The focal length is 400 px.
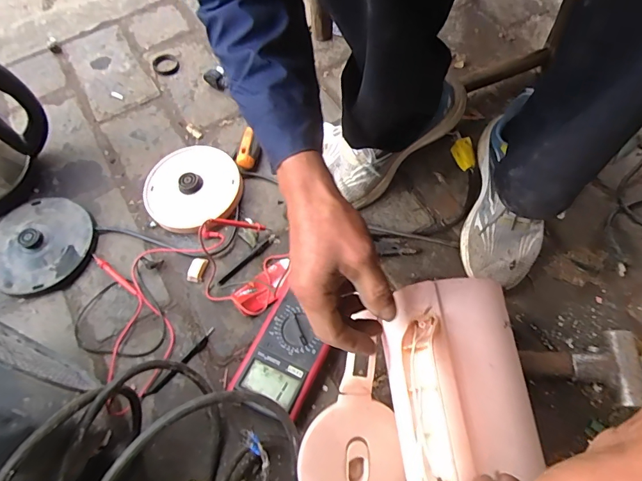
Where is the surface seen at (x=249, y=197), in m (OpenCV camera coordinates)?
(-0.110, -0.066, 0.635)

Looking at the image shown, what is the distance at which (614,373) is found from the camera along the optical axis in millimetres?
463

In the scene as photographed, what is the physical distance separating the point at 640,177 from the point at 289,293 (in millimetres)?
597

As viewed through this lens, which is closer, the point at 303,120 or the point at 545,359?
the point at 303,120

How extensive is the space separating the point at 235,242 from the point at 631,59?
492 millimetres

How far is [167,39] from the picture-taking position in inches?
31.63

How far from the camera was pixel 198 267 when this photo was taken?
22.80 inches

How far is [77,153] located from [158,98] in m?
0.165

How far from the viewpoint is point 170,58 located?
0.776 m

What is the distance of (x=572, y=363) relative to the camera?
0.477 meters

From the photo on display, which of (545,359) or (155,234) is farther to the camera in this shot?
(155,234)

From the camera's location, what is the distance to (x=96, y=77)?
76.3 centimetres

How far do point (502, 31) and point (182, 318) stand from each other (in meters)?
0.789

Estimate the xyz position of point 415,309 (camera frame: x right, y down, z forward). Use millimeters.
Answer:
(95, 70, 398)

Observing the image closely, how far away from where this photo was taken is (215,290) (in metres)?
0.570

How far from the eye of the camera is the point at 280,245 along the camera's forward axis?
599mm

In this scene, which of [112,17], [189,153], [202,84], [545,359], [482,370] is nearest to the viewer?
[482,370]

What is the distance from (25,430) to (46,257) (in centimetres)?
33.5

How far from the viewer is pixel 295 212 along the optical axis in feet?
1.082

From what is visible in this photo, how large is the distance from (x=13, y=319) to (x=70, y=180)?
0.231 metres

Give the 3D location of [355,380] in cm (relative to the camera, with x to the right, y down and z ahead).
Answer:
(3.7, 14.7, 42.0)

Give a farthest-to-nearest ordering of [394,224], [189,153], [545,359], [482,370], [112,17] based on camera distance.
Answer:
1. [112,17]
2. [189,153]
3. [394,224]
4. [545,359]
5. [482,370]

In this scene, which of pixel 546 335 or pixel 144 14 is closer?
pixel 546 335
